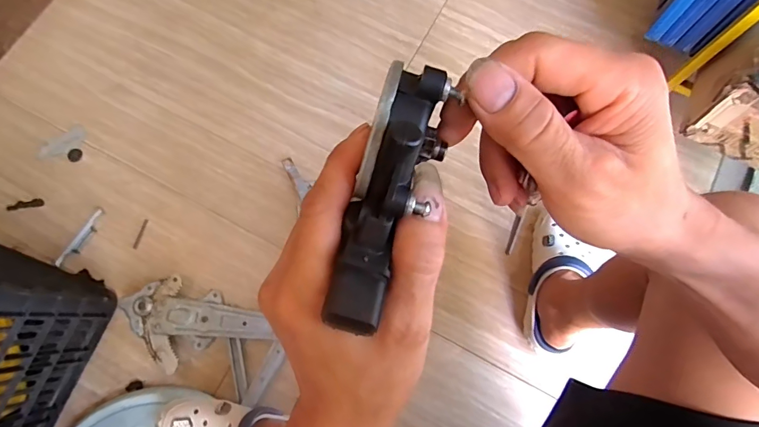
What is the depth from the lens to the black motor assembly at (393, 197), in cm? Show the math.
Opposite edges: (430, 67), (350, 333)
Physical size across the view: about 11.8 cm
Apparent size = sqrt((430 - 350)^2 + (333 - 67)^2) = 278 px
Focal length: about 420 px
Distance = focal length * physical size / apparent size = 420 * 11.8 / 278 = 17.8 cm
